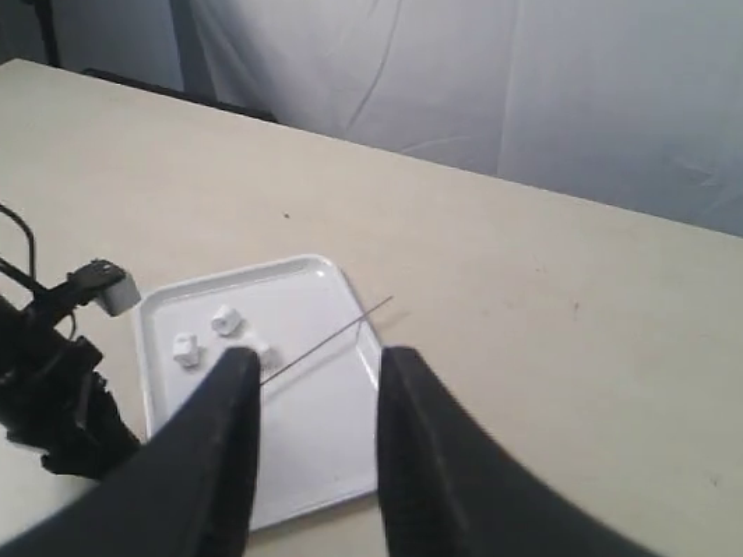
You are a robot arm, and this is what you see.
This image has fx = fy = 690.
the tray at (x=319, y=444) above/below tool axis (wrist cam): down 10.5 inches
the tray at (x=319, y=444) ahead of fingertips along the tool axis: 12.5 inches
